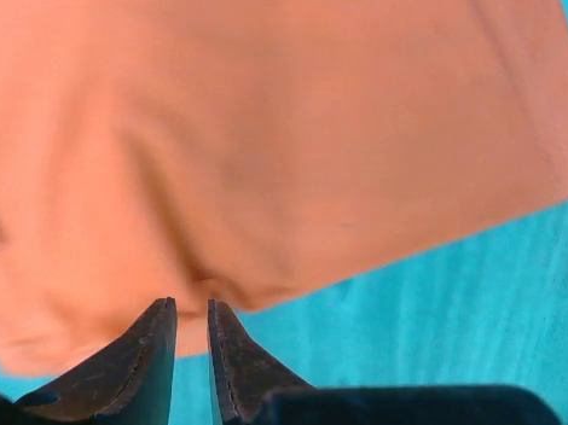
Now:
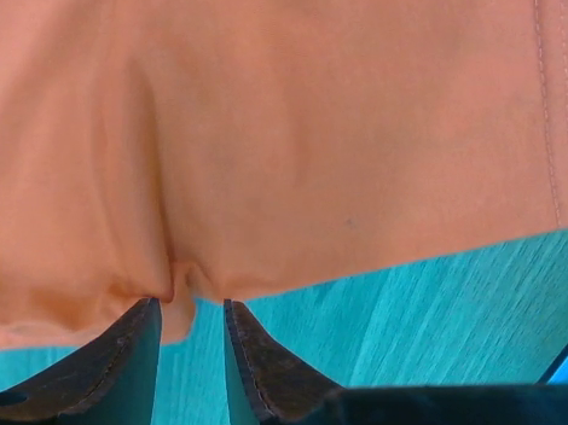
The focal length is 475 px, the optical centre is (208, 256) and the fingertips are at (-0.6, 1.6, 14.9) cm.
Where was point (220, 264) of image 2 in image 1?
[243, 278]
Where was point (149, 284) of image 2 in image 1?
[184, 303]
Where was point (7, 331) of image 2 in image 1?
[86, 354]
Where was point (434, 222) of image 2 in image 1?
[431, 213]
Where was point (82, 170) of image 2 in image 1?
[114, 220]
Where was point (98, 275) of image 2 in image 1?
[144, 300]
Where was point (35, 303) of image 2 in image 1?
[103, 327]
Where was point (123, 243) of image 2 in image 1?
[157, 274]
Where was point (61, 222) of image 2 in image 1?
[108, 262]
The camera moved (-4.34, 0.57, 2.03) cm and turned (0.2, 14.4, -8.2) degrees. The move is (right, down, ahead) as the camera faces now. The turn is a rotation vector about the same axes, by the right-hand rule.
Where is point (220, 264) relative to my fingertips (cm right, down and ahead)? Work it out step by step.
In image 1: (243, 278)
Lens distortion: small
With the camera's turn undone = (243, 278) rotated by (-0.2, -14.4, 8.2) degrees = (119, 276)
Shift in x = 119 − 220 = -101 px
Pixels from centre = 119 − 208 = -89 px
Depth = (focal length × move right − pixels from centre × move ahead) / shift = (475 × (-4.34) − (-89) × 2.03) / (-101) = (-2061.5 − (-180.67)) / (-101) = -1880.83 / (-101) = 18.6 cm
Right of the camera = (x − centre x) × depth / focal length = (220 − 208) × 18.6 / 475 = 0.5 cm
Down from the camera = (y − centre y) × depth / focal length = (264 − 256) × 18.6 / 475 = 0.3 cm
From the fingertips = (right, down, depth) − fingertips = (0.5, 0.3, 18.6) − (-0.6, 1.6, 14.9) = (1.1, -1.3, 3.7) cm
Would closing now pinch that exact spot? no
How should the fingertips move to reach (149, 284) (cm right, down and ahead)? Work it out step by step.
In image 1: (184, 303)
Lens distortion: small
With the camera's turn undone = (184, 303) rotated by (-0.2, -14.4, 8.2) degrees = (53, 294)
Shift in x = 53 − 149 = -96 px
Pixels from centre = 53 − 208 = -155 px
Depth = (focal length × move right − pixels from centre × move ahead) / shift = (475 × (-4.34) − (-155) × 2.03) / (-96) = (-2061.5 − (-314.65)) / (-96) = -1746.85 / (-96) = 18.2 cm
Right of the camera = (x − centre x) × depth / focal length = (149 − 208) × 18.2 / 475 = -2.3 cm
Down from the camera = (y − centre y) × depth / focal length = (284 − 256) × 18.2 / 475 = 1.1 cm
From the fingertips = (right, down, depth) − fingertips = (-2.3, 1.1, 18.2) − (-0.6, 1.6, 14.9) = (-1.7, -0.5, 3.3) cm
Would closing now pinch that exact spot? no
